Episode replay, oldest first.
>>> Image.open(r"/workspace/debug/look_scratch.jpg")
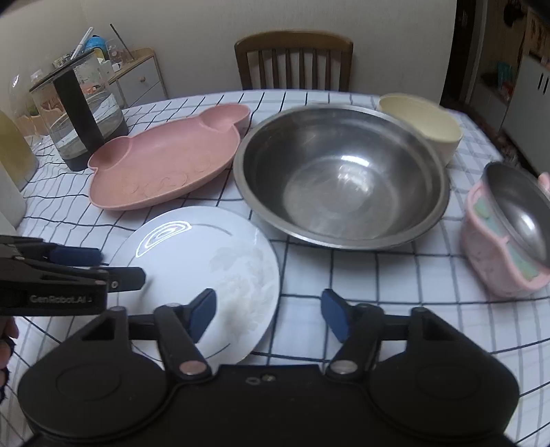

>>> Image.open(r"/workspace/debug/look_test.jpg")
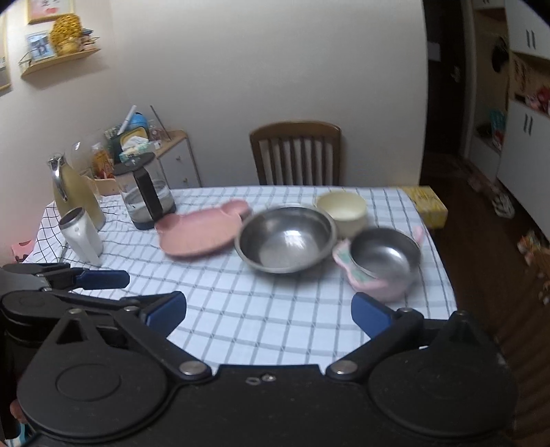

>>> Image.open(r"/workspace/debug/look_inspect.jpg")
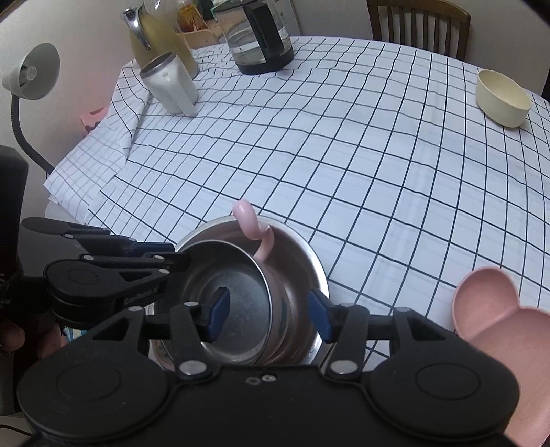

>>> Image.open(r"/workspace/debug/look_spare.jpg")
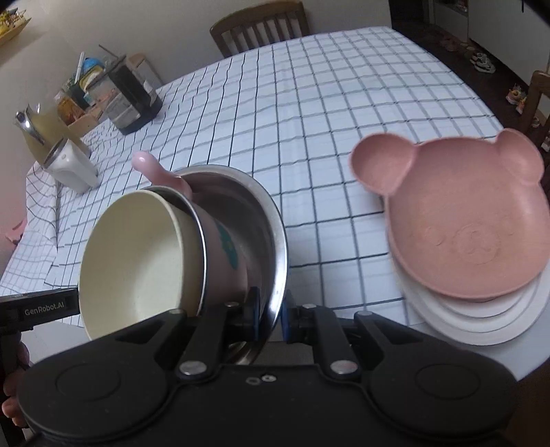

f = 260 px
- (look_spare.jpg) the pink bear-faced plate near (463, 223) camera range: 0.195 m
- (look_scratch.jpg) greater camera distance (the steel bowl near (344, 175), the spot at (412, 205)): the steel bowl near (344, 175)
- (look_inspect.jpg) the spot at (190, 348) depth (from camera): 0.065 m
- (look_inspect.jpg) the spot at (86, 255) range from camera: 0.123 m
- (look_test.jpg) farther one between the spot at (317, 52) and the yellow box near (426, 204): the yellow box near (426, 204)
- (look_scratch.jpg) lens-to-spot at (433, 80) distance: 0.792 m
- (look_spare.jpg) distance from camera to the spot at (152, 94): 0.529 m
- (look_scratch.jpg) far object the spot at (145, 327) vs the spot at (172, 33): the spot at (172, 33)
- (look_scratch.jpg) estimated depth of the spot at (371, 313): 0.087 m
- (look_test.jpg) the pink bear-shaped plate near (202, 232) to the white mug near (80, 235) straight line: 0.312 m
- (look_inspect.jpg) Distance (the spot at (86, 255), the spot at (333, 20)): 1.362 m
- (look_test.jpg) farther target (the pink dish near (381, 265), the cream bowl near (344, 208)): the cream bowl
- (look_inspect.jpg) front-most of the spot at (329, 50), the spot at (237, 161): the spot at (237, 161)
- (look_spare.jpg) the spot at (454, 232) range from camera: 0.195 m
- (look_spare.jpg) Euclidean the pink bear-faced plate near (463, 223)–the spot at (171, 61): 1.435 m
